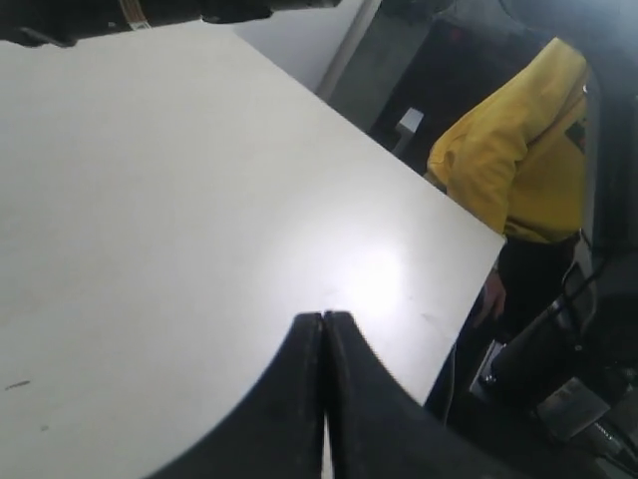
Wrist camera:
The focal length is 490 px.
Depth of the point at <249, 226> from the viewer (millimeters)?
Roughly 543 millimeters.
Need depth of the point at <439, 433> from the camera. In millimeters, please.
Roughly 68 millimeters.
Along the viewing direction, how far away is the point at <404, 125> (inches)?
Roughly 51.0 inches.
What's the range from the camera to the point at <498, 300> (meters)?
Roughly 0.995 meters.
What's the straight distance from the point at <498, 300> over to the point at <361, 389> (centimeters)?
Roughly 99.2 centimeters.
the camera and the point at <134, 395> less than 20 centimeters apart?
No.
